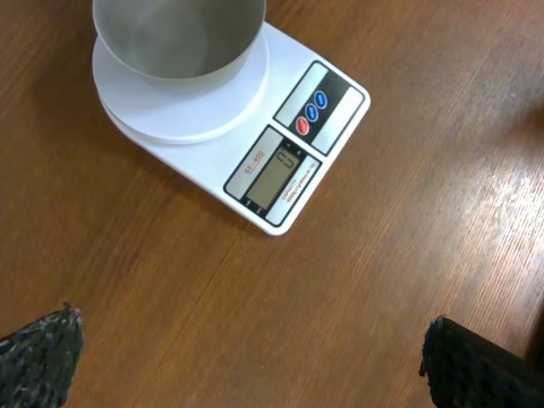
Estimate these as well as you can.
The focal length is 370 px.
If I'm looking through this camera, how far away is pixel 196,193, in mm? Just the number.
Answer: 313
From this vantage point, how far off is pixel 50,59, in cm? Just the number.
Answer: 33.0
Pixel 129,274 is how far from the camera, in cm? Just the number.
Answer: 29.5
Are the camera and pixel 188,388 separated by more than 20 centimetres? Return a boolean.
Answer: True
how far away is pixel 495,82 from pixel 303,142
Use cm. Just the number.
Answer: 20.2
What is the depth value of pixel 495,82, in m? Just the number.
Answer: 0.354
